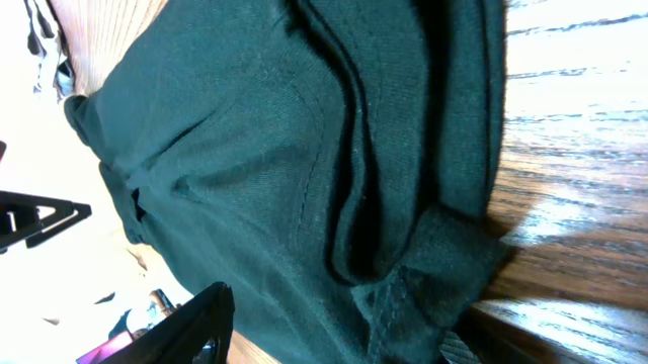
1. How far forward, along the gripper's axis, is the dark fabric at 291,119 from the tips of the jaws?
2.9 centimetres
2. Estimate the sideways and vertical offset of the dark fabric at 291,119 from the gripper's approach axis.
left by 0.9 centimetres, then up by 4.6 centimetres
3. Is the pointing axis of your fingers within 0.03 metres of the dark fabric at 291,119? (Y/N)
N
